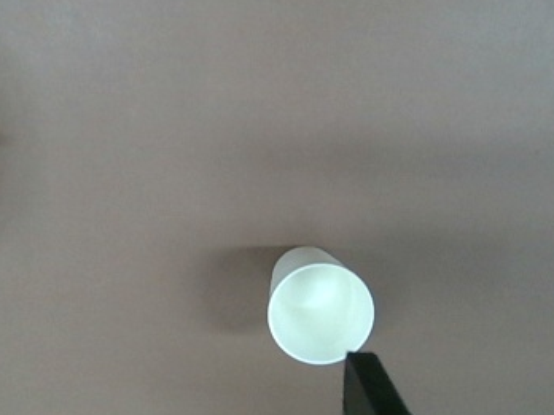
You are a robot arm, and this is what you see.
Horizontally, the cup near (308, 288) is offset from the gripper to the right.
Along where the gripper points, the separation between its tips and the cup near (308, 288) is 14.0 in.
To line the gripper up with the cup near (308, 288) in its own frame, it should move 4.0 in to the right and 3.4 in down.
